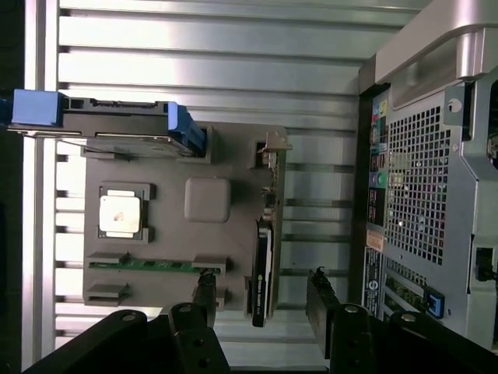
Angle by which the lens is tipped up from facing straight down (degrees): 2
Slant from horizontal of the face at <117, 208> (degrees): 3
